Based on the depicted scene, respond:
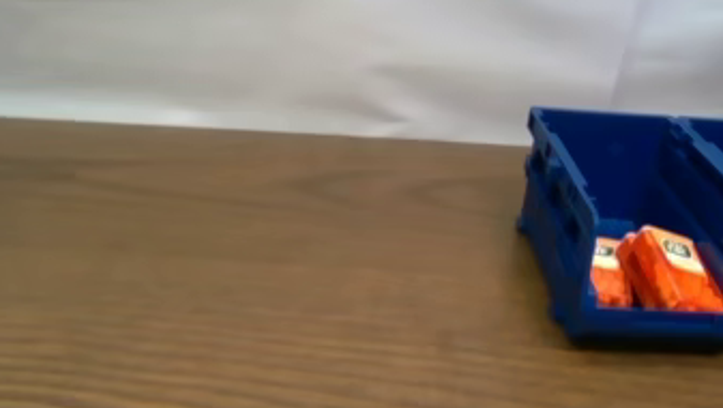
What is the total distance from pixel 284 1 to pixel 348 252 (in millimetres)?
224

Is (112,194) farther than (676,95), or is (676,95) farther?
(676,95)

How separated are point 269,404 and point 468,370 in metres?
0.10

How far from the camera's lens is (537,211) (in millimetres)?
450

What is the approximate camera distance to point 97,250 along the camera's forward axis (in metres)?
0.43

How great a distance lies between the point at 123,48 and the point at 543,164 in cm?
35.9

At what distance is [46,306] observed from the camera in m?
0.38

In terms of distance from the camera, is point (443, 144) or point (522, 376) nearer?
point (522, 376)

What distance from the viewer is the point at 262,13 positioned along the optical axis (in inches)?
22.19

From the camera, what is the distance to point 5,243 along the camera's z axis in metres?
0.43

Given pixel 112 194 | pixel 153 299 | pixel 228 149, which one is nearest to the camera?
pixel 153 299

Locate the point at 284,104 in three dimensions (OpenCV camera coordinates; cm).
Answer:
(-6.6, -8.4, 59.8)

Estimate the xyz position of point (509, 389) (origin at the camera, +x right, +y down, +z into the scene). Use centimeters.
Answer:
(7.5, 9.4, 34.8)

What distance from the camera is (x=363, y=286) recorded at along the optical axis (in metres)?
0.42

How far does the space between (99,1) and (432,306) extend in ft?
1.21

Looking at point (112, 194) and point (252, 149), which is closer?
point (112, 194)

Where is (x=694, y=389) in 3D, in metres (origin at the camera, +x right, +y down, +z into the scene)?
(0.171, 0.096, 0.357)

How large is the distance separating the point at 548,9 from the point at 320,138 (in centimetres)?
20.9

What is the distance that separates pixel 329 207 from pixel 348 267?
0.08 m

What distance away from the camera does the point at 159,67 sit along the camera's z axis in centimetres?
58.7

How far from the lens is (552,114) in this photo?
46.9 centimetres

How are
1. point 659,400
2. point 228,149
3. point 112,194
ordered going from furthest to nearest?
point 228,149 > point 112,194 > point 659,400

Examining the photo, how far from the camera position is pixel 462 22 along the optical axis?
56.1cm
